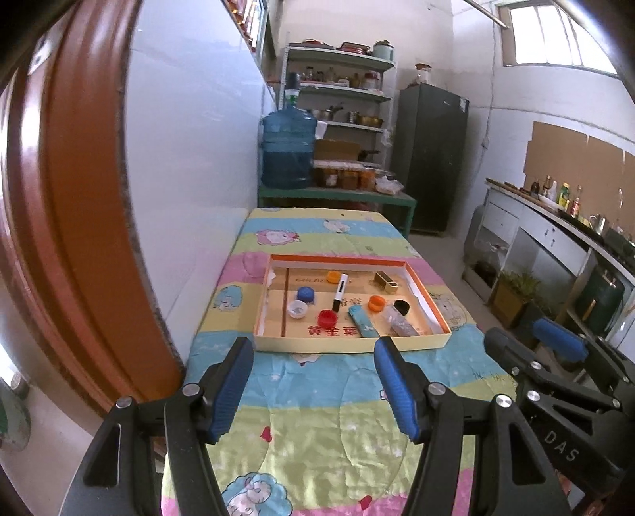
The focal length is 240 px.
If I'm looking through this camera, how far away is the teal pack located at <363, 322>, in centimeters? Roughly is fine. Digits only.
37
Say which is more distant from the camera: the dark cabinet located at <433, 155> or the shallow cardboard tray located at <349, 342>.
dark cabinet
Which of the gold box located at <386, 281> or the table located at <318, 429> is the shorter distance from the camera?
table
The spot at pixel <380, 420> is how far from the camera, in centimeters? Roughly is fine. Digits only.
25
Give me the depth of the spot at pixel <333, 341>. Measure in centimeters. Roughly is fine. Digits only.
32
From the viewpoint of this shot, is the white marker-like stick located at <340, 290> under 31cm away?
nope
